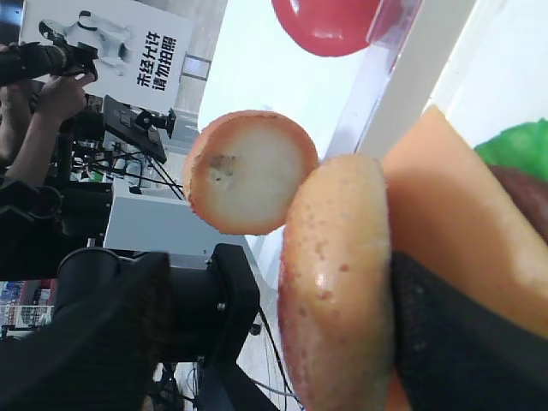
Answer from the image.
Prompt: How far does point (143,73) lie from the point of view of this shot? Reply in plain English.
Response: Point (143,73) appears at a camera distance of 297.4 cm.

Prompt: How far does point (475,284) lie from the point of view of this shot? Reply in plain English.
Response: Point (475,284) appears at a camera distance of 12.8 cm.

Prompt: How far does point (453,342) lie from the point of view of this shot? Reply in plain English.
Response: Point (453,342) appears at a camera distance of 7.8 cm.

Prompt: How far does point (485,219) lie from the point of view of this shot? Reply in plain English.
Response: Point (485,219) appears at a camera distance of 13.0 cm.

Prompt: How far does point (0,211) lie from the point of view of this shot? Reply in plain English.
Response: Point (0,211) appears at a camera distance of 31.8 cm.

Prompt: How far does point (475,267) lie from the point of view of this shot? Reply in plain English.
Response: Point (475,267) appears at a camera distance of 13.0 cm.

